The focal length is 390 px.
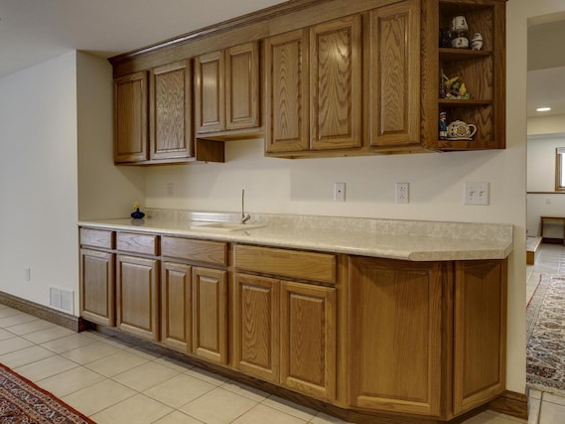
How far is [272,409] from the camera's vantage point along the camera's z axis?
2096mm

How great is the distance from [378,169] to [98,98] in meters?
2.47

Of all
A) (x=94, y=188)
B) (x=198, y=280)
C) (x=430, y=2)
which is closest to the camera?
(x=430, y=2)

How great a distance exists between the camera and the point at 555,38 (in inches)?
116

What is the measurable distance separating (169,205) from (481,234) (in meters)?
2.58

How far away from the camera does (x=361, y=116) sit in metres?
2.16

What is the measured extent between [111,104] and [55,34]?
0.74m

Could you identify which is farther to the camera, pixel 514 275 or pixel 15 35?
pixel 15 35

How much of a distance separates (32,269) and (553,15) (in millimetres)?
4340

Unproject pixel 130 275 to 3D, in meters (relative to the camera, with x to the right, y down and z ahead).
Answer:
(-1.10, 0.46, 2.85)

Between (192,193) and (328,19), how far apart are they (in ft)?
6.00

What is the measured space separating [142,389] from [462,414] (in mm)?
1739

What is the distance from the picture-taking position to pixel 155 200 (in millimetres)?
3700

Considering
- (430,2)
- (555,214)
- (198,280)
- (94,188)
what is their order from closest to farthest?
(430,2) → (198,280) → (94,188) → (555,214)

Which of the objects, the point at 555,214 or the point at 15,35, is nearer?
the point at 15,35

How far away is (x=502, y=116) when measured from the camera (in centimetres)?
204

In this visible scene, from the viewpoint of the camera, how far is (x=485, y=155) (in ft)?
6.94

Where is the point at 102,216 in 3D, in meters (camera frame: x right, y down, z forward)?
(-1.56, 0.04, 3.40)

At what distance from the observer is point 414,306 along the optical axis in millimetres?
1799

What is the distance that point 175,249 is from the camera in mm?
2562

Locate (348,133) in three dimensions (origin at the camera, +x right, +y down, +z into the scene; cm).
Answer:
(37, -44, 220)

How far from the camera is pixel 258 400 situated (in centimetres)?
219
